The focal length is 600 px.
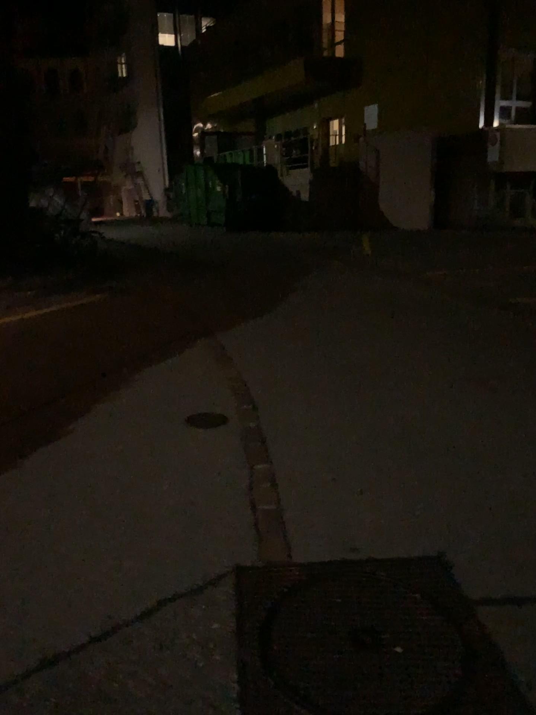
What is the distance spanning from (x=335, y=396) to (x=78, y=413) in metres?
1.73

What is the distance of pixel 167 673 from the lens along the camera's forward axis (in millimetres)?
1826

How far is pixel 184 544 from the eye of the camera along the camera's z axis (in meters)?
2.46

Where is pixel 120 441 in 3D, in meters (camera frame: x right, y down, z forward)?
(-0.85, 0.53, 3.45)

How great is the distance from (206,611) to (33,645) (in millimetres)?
567

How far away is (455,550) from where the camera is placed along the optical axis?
2426 mm

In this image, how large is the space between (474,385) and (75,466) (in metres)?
2.81

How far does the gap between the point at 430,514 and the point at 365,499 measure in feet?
0.98

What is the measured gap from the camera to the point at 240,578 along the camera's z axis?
226 cm

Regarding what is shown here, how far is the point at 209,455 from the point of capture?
10.8 ft

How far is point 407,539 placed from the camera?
8.22 ft

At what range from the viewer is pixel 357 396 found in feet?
13.6

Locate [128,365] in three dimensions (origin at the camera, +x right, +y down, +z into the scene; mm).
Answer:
(-1135, 133, 4887)

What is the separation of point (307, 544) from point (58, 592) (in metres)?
0.98

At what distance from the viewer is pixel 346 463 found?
318 cm

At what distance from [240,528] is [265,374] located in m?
2.15

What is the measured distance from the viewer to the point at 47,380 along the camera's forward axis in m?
4.48

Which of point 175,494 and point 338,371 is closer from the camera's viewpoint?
point 175,494

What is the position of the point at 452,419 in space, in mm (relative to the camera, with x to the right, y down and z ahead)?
(1161, 434, 3730)
